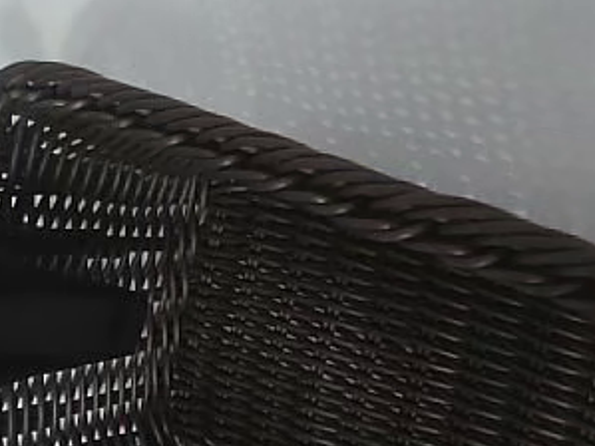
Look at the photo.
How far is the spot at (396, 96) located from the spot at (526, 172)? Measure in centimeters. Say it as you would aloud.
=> Five centimetres.
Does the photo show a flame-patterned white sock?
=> No.
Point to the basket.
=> (550, 257)
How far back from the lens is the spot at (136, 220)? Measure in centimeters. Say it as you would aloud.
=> Thirty-seven centimetres.
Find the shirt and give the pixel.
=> Not in view.
